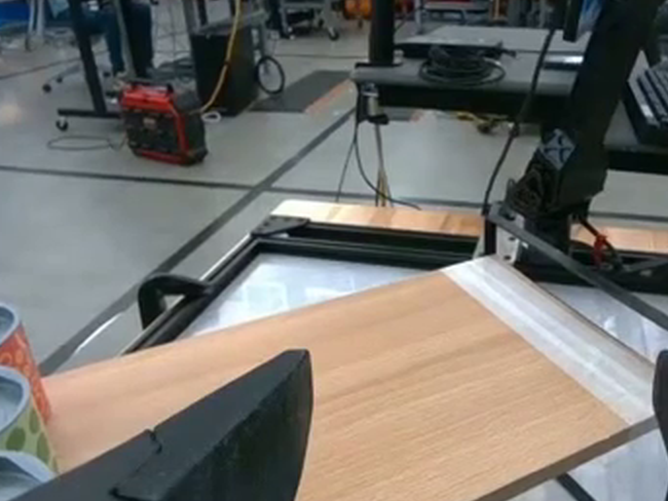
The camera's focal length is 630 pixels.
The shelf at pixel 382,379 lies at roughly 356 mm from the camera.
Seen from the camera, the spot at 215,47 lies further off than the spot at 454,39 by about 3260 mm.
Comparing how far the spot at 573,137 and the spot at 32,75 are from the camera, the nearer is the spot at 573,137.
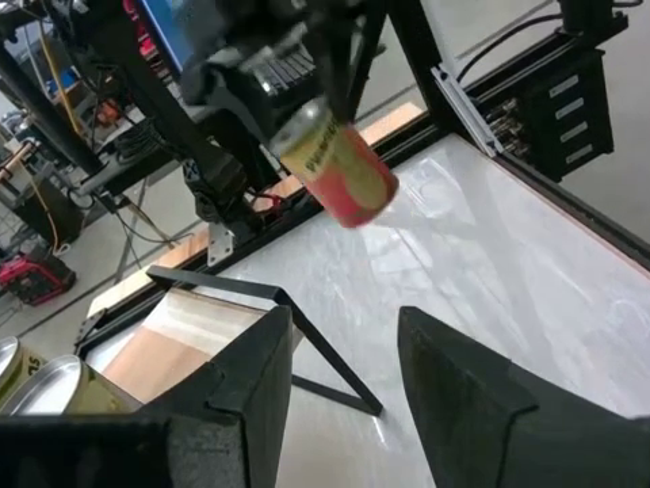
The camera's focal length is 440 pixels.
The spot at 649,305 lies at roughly 358 mm from the camera.
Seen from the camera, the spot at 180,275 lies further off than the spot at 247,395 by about 332 mm.
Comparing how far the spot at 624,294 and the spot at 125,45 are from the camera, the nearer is the spot at 624,294.
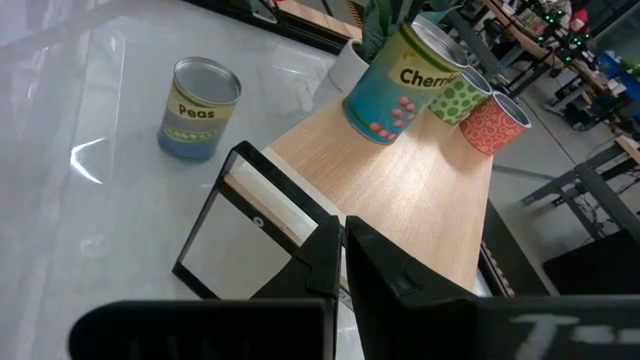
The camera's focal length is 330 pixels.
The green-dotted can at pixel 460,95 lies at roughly 401 mm from the camera.
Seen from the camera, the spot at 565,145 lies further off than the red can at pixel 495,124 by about 3560 mm.
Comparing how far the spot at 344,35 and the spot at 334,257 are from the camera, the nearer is the spot at 334,257.
